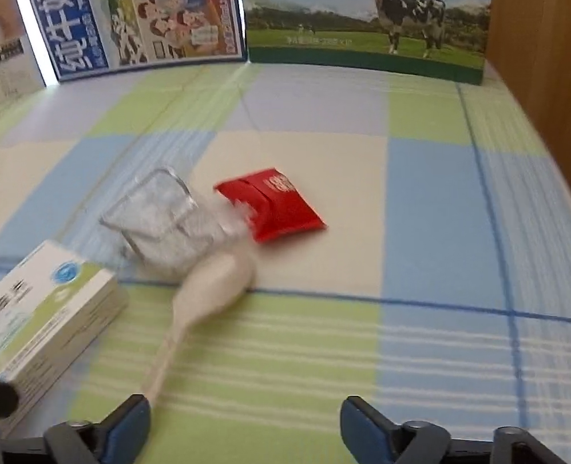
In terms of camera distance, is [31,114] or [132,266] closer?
[132,266]

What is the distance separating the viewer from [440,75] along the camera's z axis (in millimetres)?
436

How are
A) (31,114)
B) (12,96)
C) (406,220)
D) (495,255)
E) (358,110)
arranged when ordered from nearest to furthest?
(495,255)
(406,220)
(358,110)
(31,114)
(12,96)

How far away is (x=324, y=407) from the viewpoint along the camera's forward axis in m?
0.18

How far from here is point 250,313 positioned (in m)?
0.22

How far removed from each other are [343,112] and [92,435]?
0.35m

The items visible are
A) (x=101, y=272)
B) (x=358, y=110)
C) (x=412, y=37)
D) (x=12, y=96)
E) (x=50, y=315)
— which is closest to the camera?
(x=50, y=315)

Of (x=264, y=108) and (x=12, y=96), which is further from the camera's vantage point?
(x=12, y=96)

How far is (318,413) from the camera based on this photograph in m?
0.18

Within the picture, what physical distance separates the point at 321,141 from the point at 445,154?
0.10 meters

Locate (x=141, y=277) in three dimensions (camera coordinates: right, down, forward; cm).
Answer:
(-8.6, 2.6, 24.5)

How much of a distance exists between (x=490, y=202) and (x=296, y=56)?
0.963ft

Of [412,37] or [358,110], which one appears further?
[412,37]

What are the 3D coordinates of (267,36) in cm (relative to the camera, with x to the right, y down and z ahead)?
(-1.6, -23.0, 46.3)

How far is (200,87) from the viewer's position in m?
0.45

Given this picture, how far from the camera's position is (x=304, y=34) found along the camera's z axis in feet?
1.47

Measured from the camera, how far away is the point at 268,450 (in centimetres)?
16.6

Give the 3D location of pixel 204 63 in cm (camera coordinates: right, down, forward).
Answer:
(-9.6, -21.4, 50.2)

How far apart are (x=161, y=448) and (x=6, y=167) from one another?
35.3cm

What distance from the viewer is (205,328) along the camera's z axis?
0.21 meters

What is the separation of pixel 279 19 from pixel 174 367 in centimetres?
39.9

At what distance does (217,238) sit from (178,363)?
2.71 inches

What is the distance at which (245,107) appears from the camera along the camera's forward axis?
39.9 centimetres
